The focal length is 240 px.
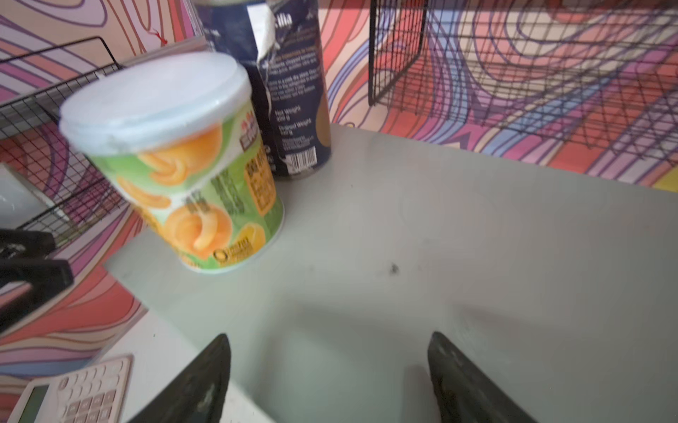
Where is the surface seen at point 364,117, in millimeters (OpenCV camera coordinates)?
(74, -166, 451)

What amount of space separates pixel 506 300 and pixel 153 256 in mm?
203

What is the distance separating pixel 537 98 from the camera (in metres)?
0.302

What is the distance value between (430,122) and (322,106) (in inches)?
11.45

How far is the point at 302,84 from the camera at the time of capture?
0.486ft

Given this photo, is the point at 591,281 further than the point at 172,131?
Yes

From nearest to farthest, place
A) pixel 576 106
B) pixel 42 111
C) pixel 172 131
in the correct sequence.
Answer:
1. pixel 172 131
2. pixel 576 106
3. pixel 42 111

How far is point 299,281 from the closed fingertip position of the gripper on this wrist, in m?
0.042

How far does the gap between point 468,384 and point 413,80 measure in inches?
15.47

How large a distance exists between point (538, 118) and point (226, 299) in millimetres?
414

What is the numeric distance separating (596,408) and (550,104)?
341 mm

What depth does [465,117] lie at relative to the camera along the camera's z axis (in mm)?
358

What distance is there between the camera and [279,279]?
0.134 m

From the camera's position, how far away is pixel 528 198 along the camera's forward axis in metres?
0.155

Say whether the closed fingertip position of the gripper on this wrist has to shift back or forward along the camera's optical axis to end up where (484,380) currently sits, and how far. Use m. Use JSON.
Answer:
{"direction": "back", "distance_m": 0.027}

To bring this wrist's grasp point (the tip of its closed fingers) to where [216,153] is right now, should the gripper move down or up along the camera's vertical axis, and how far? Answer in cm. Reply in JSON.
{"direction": "up", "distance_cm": 7.3}

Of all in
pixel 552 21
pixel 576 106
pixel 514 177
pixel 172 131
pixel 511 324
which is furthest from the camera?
pixel 576 106

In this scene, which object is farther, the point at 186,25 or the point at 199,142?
the point at 186,25

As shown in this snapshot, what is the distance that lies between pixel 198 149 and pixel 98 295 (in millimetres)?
604

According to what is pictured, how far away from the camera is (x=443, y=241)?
14.0 cm

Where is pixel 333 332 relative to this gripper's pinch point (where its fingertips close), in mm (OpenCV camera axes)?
(5, 3, 18)

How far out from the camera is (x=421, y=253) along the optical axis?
0.445ft

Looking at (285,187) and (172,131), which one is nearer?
(172,131)

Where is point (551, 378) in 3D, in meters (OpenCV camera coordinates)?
(0.089, 0.062, 0.093)

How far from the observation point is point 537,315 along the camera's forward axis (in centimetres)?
10.9

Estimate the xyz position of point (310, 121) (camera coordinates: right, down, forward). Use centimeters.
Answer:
(-1.0, -5.8, 16.5)

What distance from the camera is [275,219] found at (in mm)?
150
